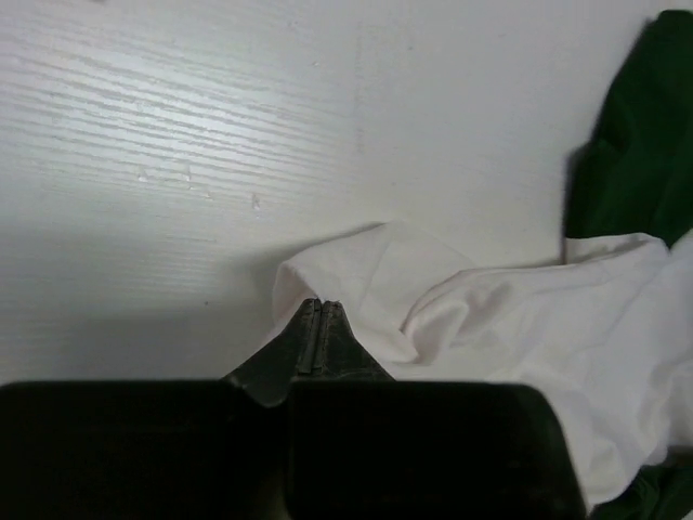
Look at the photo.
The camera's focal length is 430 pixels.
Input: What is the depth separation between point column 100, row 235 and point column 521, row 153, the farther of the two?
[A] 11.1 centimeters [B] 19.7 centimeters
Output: A
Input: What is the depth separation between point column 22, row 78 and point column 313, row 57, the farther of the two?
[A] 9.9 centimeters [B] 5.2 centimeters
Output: B
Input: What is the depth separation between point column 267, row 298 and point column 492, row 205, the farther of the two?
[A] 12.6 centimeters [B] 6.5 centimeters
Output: B
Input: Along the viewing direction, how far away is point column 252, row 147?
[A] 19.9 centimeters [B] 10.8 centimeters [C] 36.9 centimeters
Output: A
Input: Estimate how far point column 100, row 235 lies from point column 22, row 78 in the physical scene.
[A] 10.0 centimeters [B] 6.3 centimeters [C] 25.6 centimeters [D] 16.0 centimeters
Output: B
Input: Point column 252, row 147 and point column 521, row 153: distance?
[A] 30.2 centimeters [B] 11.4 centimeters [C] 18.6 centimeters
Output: C
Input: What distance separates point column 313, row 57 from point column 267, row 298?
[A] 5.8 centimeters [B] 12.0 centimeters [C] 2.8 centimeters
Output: B
